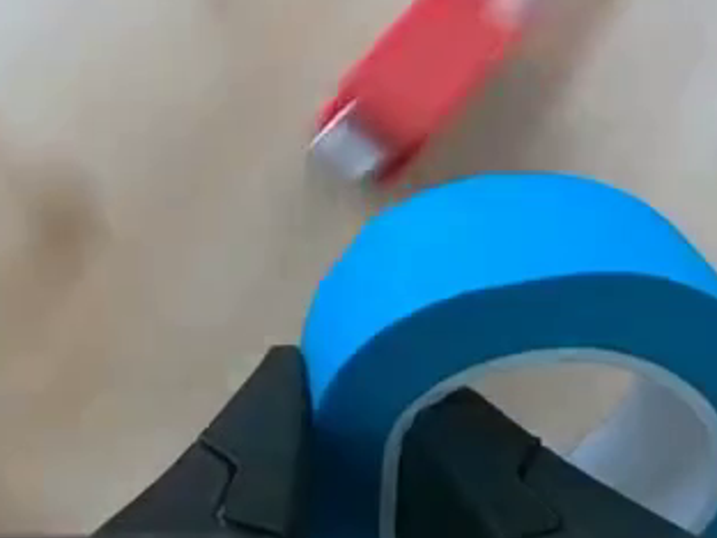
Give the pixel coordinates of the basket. basket not visible
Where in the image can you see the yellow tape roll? not in frame
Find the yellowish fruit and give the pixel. yellowish fruit not found
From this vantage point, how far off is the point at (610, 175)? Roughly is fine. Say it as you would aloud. fourteen centimetres
